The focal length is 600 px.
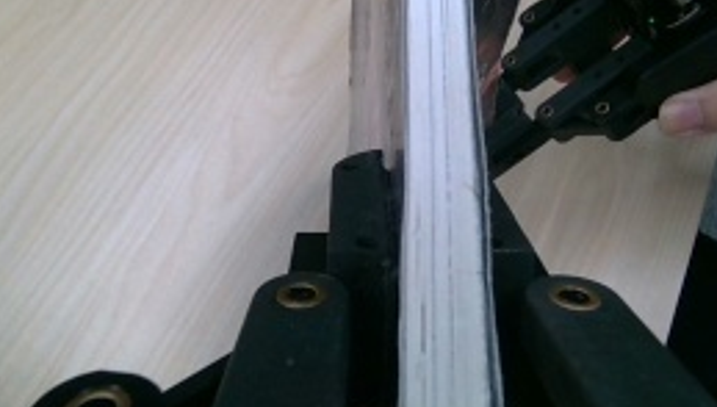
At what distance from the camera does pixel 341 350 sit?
6.6cm

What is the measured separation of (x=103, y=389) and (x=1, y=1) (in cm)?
44.0

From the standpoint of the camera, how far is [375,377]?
8.0 cm

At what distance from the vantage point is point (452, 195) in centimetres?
7.2

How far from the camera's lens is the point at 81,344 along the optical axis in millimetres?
310

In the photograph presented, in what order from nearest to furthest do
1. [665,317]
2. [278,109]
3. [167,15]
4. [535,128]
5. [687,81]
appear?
1. [687,81]
2. [535,128]
3. [665,317]
4. [278,109]
5. [167,15]

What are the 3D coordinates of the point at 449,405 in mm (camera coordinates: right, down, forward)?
(9, 21, 63)

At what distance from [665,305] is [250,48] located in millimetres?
289

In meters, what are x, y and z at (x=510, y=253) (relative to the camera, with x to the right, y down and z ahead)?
(0.021, 0.007, 0.082)

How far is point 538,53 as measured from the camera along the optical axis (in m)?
0.27

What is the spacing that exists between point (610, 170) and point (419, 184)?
313mm

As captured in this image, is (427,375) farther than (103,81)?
No

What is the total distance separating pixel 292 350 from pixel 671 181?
342 millimetres

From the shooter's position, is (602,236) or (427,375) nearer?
(427,375)

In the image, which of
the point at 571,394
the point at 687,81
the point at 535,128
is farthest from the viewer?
the point at 535,128

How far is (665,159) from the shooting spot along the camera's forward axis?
0.35 meters

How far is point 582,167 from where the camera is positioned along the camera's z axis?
353 mm

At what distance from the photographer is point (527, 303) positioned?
74 millimetres

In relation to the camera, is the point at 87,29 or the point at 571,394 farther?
the point at 87,29

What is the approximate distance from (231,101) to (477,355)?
0.33m

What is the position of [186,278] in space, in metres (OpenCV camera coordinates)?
(-0.093, 0.040, 0.325)

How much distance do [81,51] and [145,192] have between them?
11.9 cm

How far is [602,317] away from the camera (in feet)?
0.23
